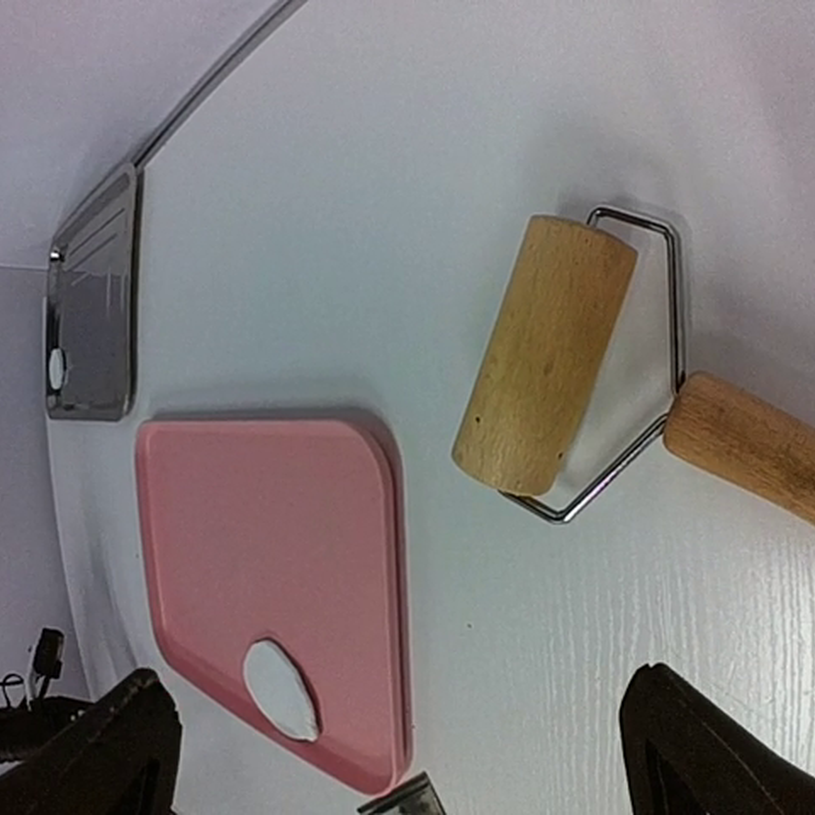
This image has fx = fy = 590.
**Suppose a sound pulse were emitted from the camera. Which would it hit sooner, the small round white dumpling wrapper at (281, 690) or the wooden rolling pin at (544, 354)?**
the wooden rolling pin

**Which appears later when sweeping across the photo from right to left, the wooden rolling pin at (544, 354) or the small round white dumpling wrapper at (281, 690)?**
the small round white dumpling wrapper

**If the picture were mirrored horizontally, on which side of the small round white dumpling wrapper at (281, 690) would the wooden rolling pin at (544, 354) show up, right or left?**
left

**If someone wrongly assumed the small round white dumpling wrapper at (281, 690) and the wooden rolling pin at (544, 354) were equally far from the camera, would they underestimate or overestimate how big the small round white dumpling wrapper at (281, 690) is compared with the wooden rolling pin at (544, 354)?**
underestimate

